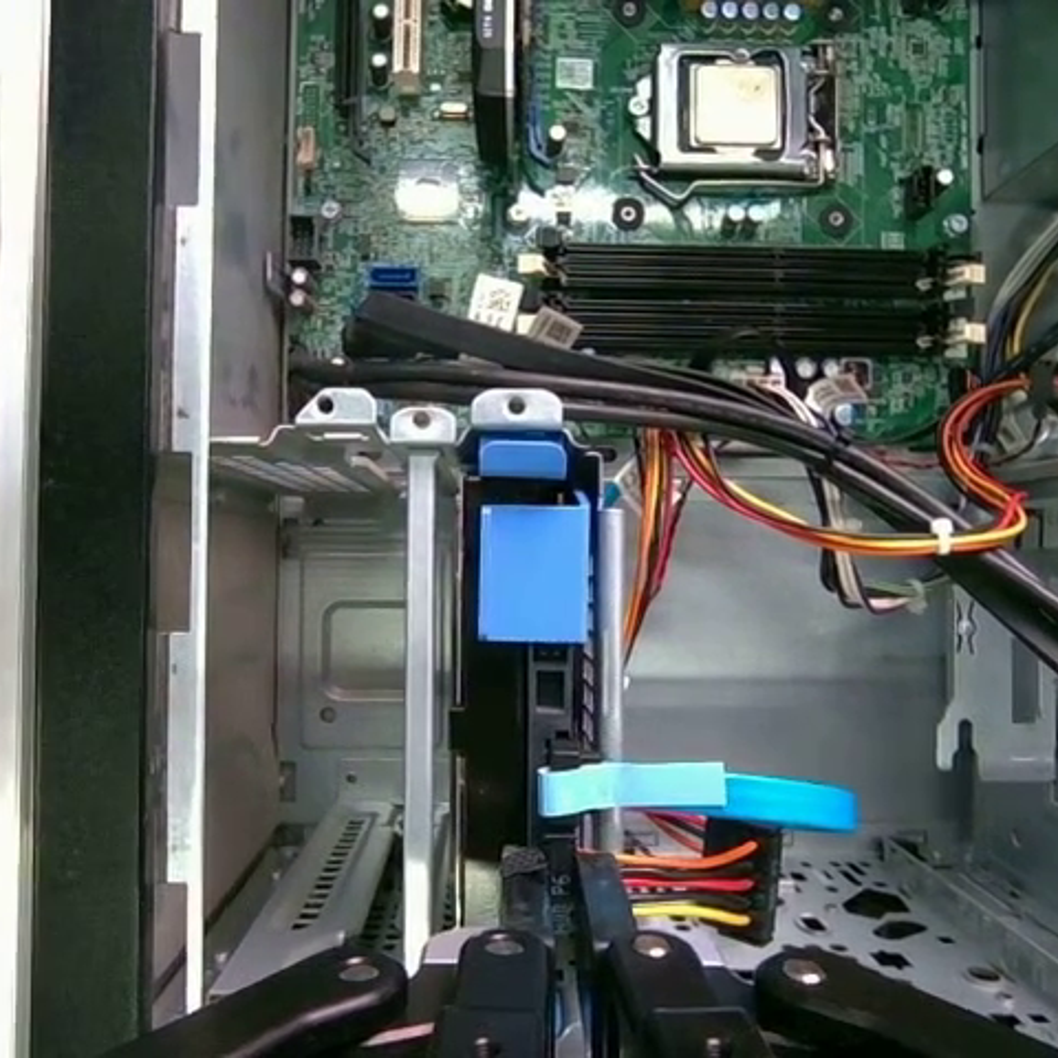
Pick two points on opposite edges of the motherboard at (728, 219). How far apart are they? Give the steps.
True size ≈ 24.1 cm
Opposite edges: (292, 219), (968, 219)
Size in the image = 968 − 292 = 676 px
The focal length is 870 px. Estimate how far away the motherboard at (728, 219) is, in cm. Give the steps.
Depth = focal length × true size / size in the image = 870 × 24.1 / 676 = 31.0 cm
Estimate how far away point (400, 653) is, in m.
0.32
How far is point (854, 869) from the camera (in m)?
0.30
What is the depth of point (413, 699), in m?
0.17
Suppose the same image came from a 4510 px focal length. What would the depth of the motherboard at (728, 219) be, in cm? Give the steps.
Depth = focal length × true size / size in the image = 4510 × 24.1 / 676 = 160.8 cm
